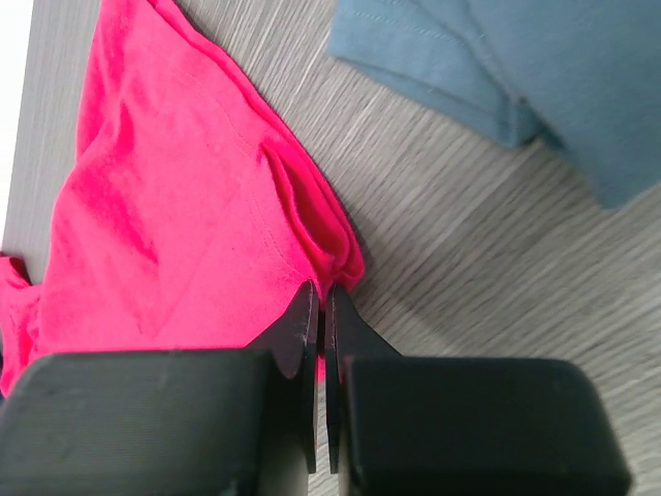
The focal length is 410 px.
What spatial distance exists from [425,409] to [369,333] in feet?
0.214

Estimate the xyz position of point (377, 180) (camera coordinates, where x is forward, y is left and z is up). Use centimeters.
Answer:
(15.2, -1.7, 2.5)

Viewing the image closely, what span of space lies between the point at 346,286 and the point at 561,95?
0.100 metres

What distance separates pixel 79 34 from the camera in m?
0.307

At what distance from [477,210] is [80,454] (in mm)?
122

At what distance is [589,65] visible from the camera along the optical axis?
0.255 feet

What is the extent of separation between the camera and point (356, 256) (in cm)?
15.8

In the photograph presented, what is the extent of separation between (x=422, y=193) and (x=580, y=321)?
0.062m

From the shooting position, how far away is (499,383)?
3.3 cm

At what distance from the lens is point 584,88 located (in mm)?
79

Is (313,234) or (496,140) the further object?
(313,234)

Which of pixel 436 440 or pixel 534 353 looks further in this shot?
pixel 534 353

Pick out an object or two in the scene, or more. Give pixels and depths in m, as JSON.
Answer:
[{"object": "red-pink shirt", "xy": [165, 217], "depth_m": 0.250}]

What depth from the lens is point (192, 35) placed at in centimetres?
20.6

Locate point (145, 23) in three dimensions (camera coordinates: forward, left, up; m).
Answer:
(0.224, 0.105, 0.126)

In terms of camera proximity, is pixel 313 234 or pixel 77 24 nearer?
pixel 313 234

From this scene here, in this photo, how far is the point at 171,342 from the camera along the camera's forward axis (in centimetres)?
26.6

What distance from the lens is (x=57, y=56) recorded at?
0.340m
